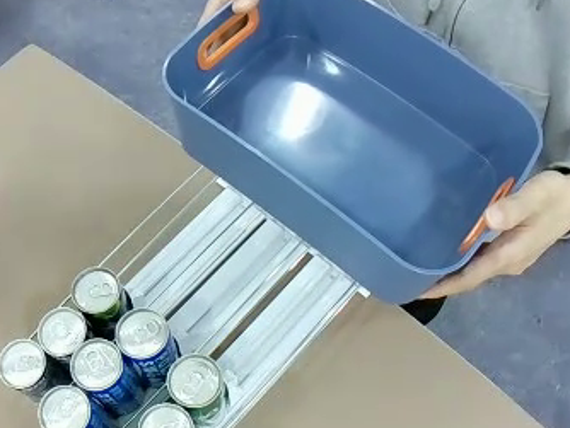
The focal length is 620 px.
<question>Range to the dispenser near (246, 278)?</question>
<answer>Estimated at 73.6 cm.</answer>
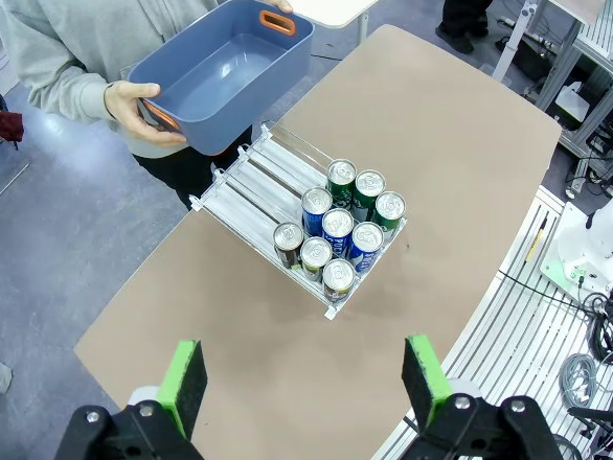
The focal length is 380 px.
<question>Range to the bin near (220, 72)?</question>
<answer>Estimated at 64.5 cm.</answer>
